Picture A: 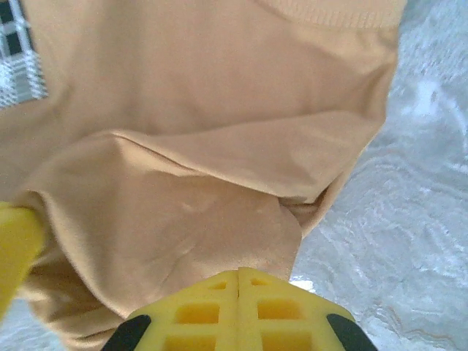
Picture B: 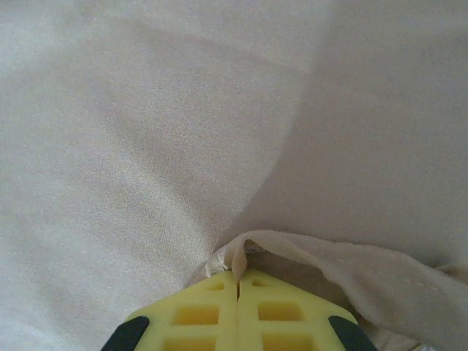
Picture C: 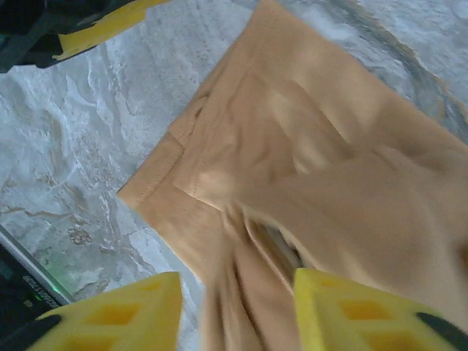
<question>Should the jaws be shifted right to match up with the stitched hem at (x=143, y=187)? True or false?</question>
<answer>False</answer>
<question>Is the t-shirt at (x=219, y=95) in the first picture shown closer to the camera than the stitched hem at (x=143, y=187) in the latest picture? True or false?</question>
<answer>True</answer>
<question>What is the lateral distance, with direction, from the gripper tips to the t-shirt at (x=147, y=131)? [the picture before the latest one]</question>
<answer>1.1in left</answer>
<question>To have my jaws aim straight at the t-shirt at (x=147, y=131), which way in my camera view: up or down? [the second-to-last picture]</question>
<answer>Up</answer>
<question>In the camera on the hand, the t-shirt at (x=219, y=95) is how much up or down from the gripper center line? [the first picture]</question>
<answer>1.9in up</answer>
